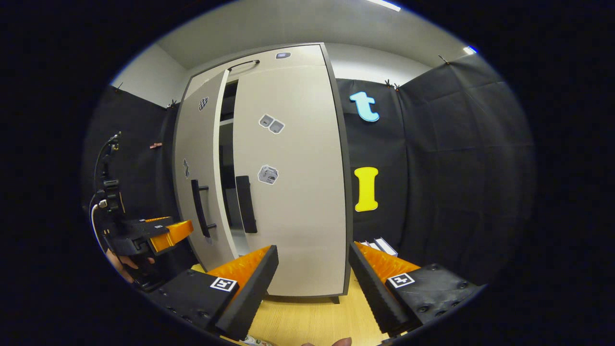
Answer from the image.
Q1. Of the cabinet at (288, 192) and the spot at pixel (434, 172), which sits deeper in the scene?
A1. spot at pixel (434, 172)

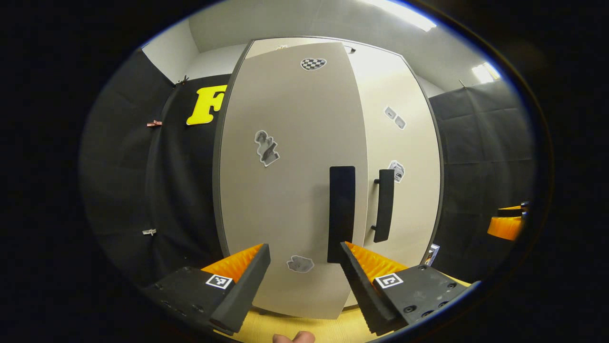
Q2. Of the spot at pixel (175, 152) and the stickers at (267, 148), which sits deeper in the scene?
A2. spot at pixel (175, 152)

